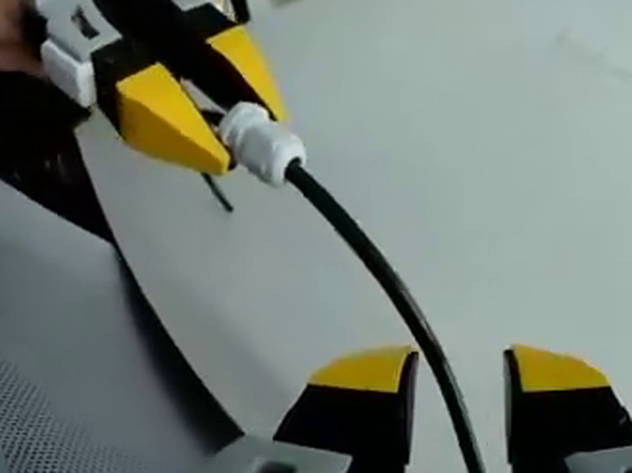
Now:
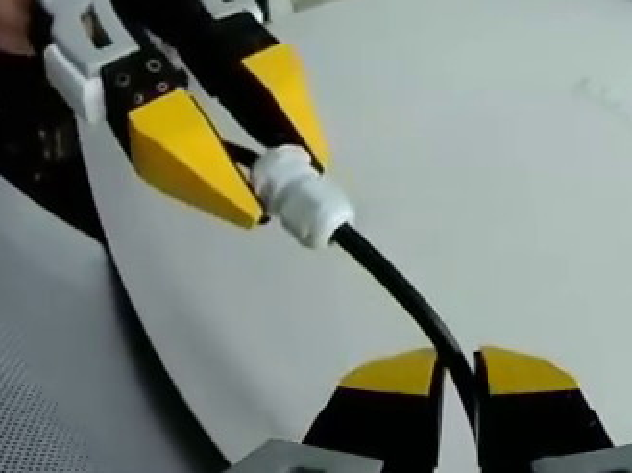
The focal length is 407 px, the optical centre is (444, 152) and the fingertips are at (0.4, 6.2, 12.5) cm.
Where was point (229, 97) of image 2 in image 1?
[199, 75]
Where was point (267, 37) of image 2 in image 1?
[227, 21]
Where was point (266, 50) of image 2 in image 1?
[227, 31]
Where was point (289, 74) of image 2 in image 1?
[248, 47]
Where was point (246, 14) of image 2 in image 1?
[209, 5]
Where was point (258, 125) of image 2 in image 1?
[224, 95]
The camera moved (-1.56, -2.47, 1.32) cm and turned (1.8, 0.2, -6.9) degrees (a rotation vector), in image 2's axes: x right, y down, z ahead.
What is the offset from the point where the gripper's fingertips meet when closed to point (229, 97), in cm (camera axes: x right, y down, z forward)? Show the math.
Match in image 1: (199, 75)
Lens distortion: too large to triangulate
Depth ≈ 13.2 cm
Right of the camera ≈ -7.8 cm
Down from the camera ≈ -2.0 cm
From the fingertips = (right, down, depth) − fingertips = (-7.8, -2.0, 13.2) − (0.4, 6.2, 12.5) = (-8.2, -8.2, 0.7) cm
Between the fingers? no
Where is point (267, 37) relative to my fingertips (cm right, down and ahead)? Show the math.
Match in image 1: (227, 21)
Lens distortion: too large to triangulate
Depth ≈ 13.6 cm
Right of the camera ≈ -6.5 cm
Down from the camera ≈ -4.3 cm
From the fingertips = (right, down, depth) − fingertips = (-6.5, -4.3, 13.6) − (0.4, 6.2, 12.5) = (-6.9, -10.5, 1.1) cm
Between the fingers? no
